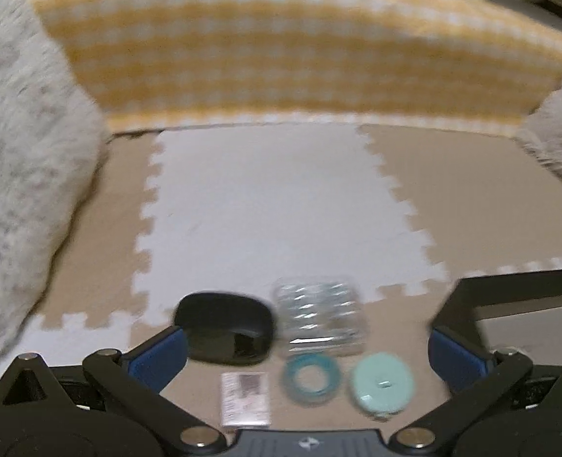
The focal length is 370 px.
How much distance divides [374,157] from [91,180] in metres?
0.359

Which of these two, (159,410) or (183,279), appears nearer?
(159,410)

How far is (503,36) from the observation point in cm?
40.0

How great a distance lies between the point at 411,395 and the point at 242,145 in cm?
35.3

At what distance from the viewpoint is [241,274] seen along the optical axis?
1.055 feet

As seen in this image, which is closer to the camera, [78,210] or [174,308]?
[174,308]

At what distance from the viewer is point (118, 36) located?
1.171 feet

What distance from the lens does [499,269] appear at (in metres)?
0.341

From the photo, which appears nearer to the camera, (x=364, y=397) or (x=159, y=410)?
(x=159, y=410)

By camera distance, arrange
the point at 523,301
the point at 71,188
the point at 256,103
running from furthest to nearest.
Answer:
the point at 256,103 > the point at 71,188 > the point at 523,301

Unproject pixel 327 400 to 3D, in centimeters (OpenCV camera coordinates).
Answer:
(3.3, 12.5, 24.4)

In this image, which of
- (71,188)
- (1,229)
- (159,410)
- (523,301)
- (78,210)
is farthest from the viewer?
(78,210)

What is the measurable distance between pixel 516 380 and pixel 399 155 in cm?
43.7

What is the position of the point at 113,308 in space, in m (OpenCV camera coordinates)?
(-0.144, 0.067, 0.285)

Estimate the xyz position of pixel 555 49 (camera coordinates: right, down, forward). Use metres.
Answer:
(0.439, -0.301, 0.418)

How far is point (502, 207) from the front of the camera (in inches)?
16.40

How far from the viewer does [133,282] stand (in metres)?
0.305

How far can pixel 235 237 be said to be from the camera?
1.154ft

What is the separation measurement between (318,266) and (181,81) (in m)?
0.297

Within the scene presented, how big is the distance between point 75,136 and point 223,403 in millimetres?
286

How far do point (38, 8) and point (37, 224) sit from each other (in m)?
0.263

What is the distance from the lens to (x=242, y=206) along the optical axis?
382 mm

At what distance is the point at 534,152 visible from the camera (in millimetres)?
522
